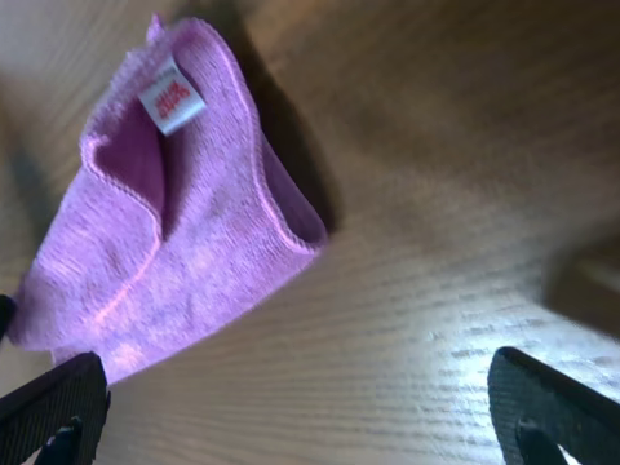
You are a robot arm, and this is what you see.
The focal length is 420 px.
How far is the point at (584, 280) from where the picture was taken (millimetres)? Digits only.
104

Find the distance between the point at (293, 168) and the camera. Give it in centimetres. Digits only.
15.3

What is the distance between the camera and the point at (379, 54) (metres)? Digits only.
0.125

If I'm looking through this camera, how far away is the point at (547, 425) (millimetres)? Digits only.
72

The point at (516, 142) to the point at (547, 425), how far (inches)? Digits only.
2.6

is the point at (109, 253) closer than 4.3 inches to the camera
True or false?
false

